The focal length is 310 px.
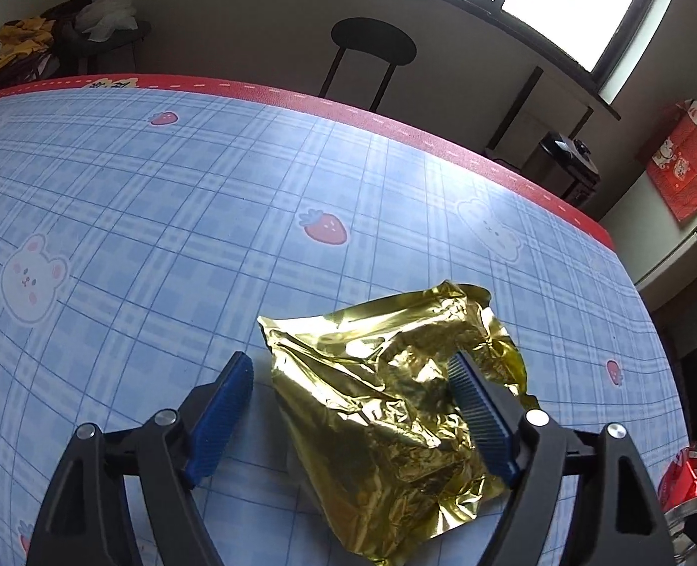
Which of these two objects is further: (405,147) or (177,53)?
(177,53)

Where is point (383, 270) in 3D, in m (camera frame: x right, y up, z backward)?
(0.020, 0.007, -0.172)

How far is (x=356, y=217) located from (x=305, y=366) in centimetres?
11.2

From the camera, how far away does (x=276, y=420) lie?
0.114 meters

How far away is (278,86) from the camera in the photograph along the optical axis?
88.1cm

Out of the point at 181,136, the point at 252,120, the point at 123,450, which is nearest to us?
the point at 123,450

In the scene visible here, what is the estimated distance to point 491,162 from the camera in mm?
303

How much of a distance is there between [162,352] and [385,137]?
248mm

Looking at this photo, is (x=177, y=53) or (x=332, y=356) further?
(x=177, y=53)

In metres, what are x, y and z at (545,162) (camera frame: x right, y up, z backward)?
(0.667, 0.407, -0.822)

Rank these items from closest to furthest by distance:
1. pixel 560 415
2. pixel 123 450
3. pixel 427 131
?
pixel 123 450 < pixel 560 415 < pixel 427 131

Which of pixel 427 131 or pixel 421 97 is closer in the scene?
pixel 421 97

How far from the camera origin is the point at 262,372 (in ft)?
0.406

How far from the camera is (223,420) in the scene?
85mm

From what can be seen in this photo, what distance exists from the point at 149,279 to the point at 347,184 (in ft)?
0.464

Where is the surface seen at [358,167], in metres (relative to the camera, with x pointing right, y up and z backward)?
(0.007, 0.087, -0.220)

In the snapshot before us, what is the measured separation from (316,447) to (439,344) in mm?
69

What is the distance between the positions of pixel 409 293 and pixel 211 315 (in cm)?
9.3

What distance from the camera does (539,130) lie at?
985 mm

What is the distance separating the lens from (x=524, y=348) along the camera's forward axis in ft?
0.553

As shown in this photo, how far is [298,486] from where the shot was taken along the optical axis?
101 millimetres

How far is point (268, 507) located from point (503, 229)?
251 mm

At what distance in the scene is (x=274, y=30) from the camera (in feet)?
2.313
